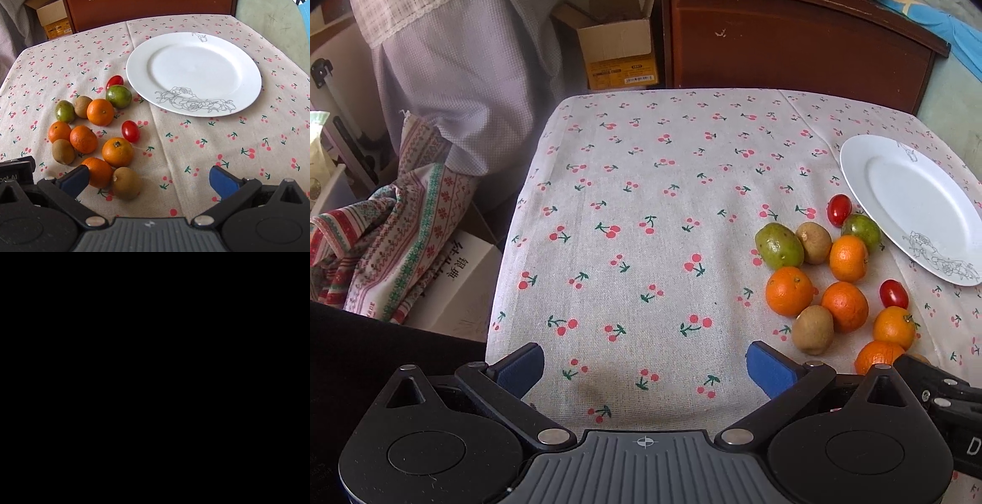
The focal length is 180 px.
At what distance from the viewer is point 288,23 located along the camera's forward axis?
0.247 metres

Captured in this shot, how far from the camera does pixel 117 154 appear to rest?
6.80 inches

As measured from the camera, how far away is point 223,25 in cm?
37.2

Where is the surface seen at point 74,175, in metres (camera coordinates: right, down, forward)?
(-0.052, 0.032, 0.109)

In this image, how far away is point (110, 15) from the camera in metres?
0.392

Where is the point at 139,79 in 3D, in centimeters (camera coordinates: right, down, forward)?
(-2.1, -6.3, 24.5)

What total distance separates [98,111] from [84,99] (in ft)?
0.106

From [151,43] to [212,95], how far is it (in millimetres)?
145

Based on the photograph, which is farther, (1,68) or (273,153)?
(1,68)

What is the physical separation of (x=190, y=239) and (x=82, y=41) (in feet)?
1.330

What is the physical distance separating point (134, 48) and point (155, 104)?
13.0 centimetres

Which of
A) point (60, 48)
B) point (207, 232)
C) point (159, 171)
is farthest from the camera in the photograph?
point (60, 48)

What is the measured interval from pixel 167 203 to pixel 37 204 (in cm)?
11.5

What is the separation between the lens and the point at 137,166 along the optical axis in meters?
0.183

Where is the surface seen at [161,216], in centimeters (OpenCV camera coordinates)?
(0.6, 8.0, 15.1)

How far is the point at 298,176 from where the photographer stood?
15.9 centimetres

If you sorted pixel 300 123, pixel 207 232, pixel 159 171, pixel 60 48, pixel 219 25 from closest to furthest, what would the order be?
pixel 207 232 → pixel 159 171 → pixel 300 123 → pixel 60 48 → pixel 219 25

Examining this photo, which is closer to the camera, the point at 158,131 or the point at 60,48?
the point at 158,131

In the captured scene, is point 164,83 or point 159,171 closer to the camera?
point 159,171

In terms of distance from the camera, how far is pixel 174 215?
15.2 centimetres

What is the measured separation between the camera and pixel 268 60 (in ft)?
0.943

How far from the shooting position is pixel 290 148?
0.182 metres

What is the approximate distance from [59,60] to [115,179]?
0.283 meters
